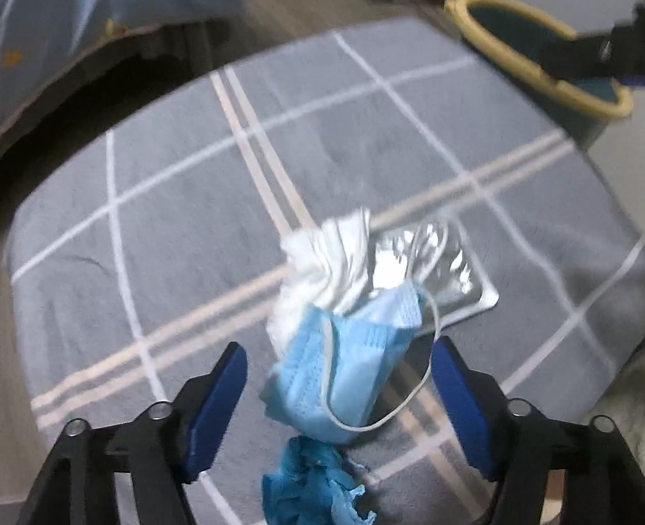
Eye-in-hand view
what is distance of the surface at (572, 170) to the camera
around 0.206 metres
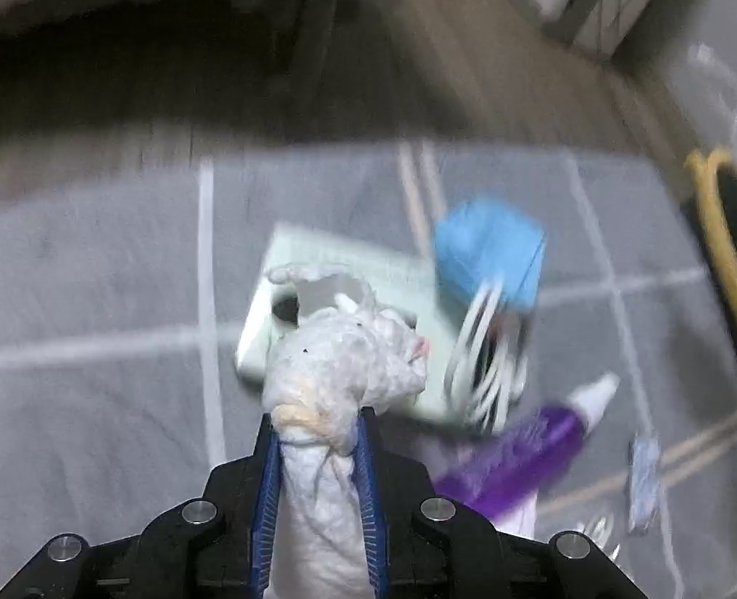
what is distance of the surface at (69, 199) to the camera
around 0.204 metres
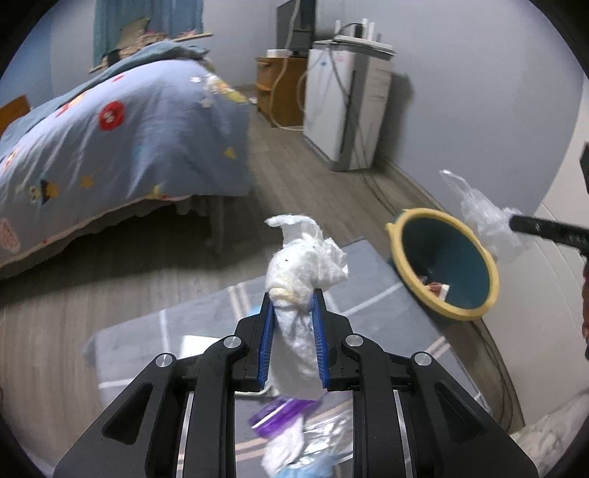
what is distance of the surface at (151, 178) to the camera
around 0.438 metres
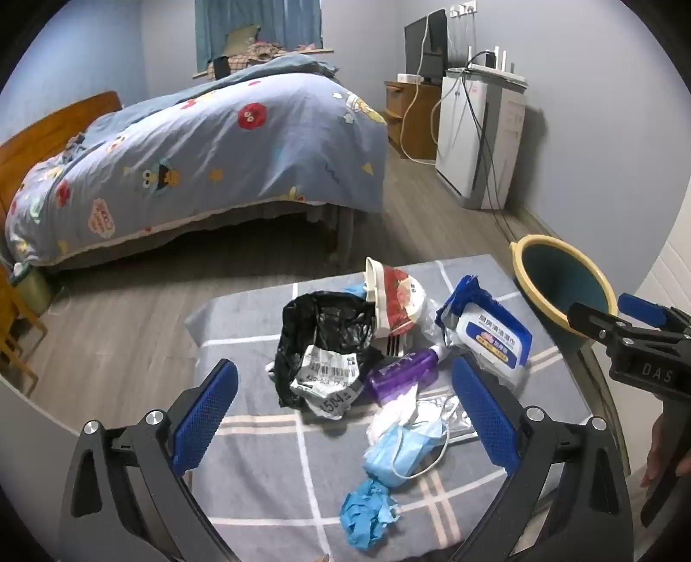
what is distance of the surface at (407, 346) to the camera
around 0.322 metres
